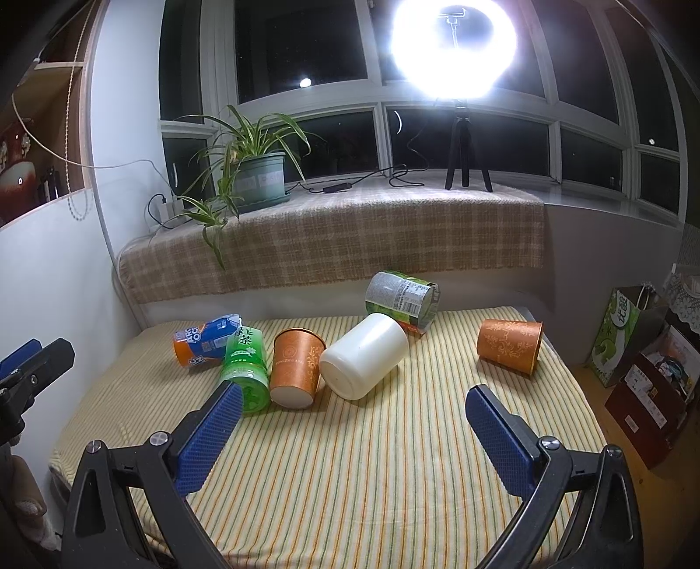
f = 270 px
### Tell me if the spot at pixel (481, 433) is farther away than the spot at pixel (371, 396). True or false?
false

### Okay, the spot at pixel (427, 98) versus the spot at pixel (455, 433): which one's closer to the camera? Answer in a sentence.
Between the spot at pixel (427, 98) and the spot at pixel (455, 433), the lens is nearest to the spot at pixel (455, 433).

### What's the camera's distance to the spot at pixel (220, 472)? Answer in a sentence.
From the lens, the spot at pixel (220, 472) is about 8.8 inches away.

### Between the spot at pixel (455, 433) and the spot at pixel (220, 472), how far is it? Answer in a sentence.
The direct distance between the spot at pixel (220, 472) and the spot at pixel (455, 433) works out to 10.1 inches.

### Compute the depth of the spot at pixel (263, 454) in camera coordinates. Answer in a sentence.
From the lens, the spot at pixel (263, 454) is about 9.8 inches away.

### From where this photo was taken, how far away is the spot at pixel (338, 311)? Answer in a sentence.
The spot at pixel (338, 311) appears at a camera distance of 19.5 inches.

### Between the spot at pixel (427, 98) and the spot at pixel (338, 311), how far is it? Answer in a sentence.
Measured in 3D, the distance from the spot at pixel (338, 311) to the spot at pixel (427, 98) is 39.0 inches.

